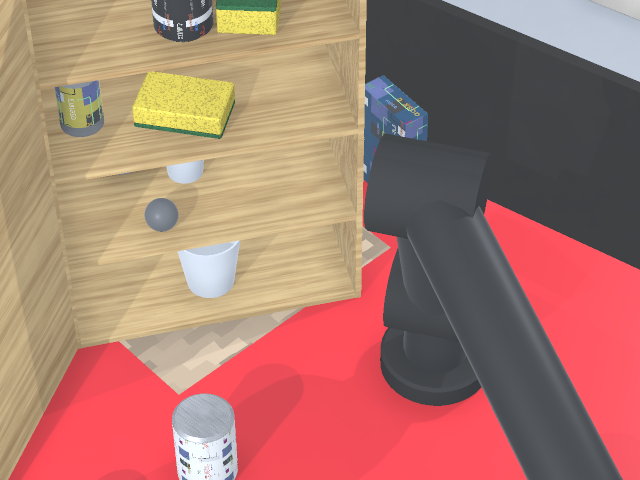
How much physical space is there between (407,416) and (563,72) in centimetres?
60.1

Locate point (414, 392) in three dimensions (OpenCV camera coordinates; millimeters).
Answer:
(119, 192, 2170)

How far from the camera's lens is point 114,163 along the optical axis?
2053 mm

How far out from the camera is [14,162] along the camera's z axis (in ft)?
6.276

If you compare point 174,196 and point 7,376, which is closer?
point 7,376

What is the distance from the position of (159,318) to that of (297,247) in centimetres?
22.3

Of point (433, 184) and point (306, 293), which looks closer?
point (433, 184)

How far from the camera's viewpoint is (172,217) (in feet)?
7.079

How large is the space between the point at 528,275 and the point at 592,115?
0.295 m

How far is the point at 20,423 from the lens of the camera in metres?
2.104

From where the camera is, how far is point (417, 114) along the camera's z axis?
2312 millimetres

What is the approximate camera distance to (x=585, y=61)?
2.456 meters

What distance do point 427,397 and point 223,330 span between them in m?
0.294

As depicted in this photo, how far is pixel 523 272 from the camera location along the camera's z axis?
2.344 m

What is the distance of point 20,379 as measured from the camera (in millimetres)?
2072

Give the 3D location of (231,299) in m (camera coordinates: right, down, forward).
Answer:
(-0.118, 0.080, 2.301)

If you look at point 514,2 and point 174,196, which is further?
point 514,2
